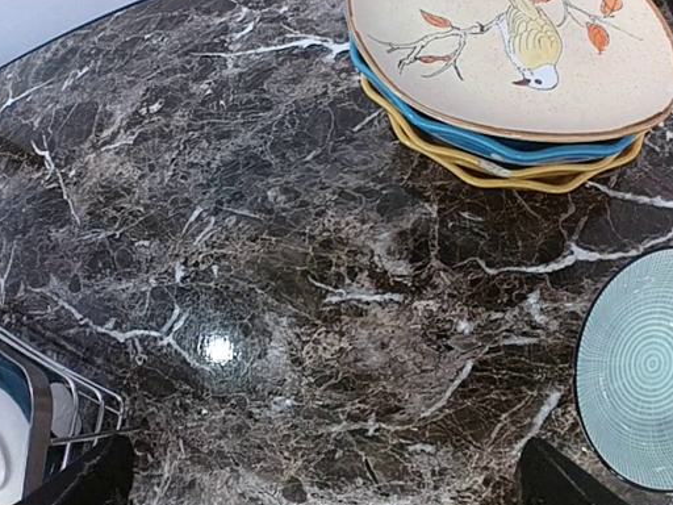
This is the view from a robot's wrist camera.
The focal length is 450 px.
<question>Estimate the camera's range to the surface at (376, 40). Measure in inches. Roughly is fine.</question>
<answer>9 in</answer>
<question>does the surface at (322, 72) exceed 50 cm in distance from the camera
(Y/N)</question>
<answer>N</answer>
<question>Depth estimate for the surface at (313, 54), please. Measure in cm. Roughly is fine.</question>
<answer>33 cm</answer>
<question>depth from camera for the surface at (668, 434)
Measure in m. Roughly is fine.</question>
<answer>0.17 m</answer>
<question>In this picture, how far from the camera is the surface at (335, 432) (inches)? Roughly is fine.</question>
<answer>10 in</answer>
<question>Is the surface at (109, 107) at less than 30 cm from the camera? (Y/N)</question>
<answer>N</answer>
